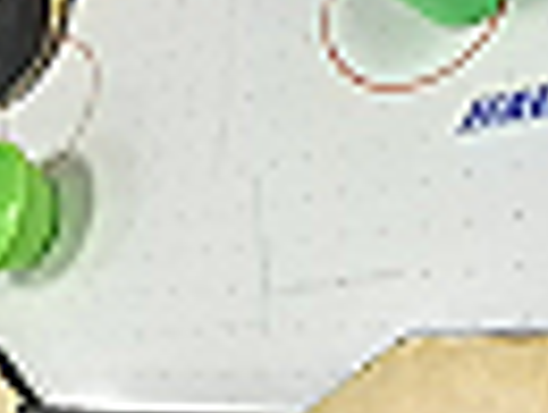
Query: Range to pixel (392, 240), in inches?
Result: 16.3in
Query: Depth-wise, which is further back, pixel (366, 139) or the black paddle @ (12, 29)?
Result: the black paddle @ (12, 29)
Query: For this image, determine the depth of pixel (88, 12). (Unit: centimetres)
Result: 65.9cm
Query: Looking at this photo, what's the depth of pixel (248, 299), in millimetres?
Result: 469mm
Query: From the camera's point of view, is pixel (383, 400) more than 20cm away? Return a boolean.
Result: true
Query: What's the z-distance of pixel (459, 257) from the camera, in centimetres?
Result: 38.5cm
